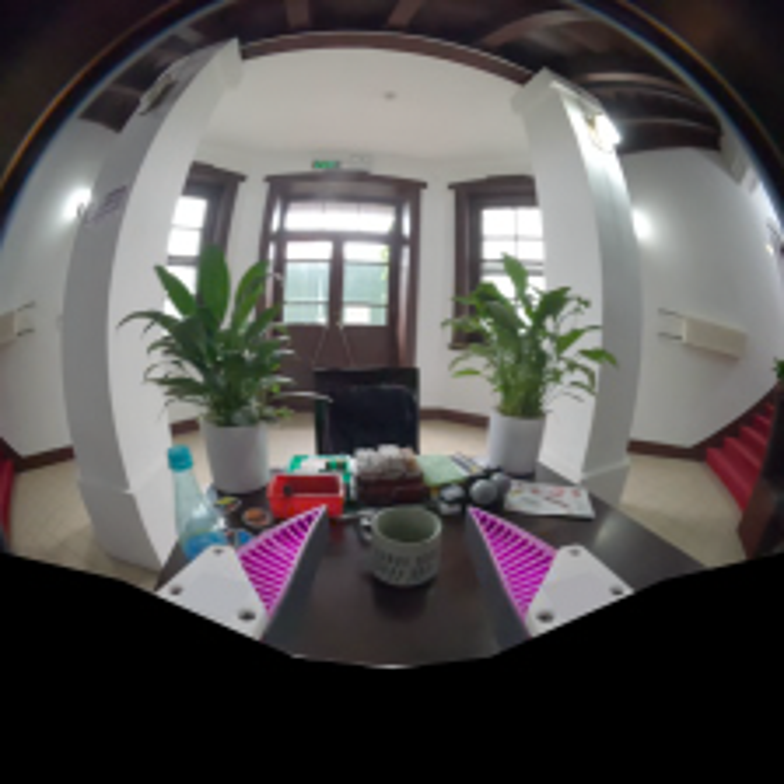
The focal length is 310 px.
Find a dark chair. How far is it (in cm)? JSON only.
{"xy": [369, 411], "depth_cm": 110.3}
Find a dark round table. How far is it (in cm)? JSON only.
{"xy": [386, 617], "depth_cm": 30.8}
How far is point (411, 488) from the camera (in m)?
0.620
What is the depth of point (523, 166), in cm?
242.7
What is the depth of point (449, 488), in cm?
60.1
